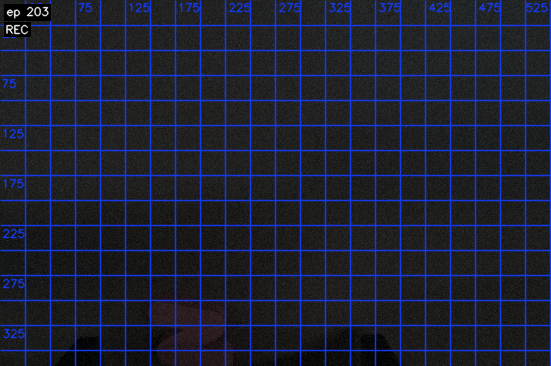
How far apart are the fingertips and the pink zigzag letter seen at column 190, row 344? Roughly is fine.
22 millimetres.
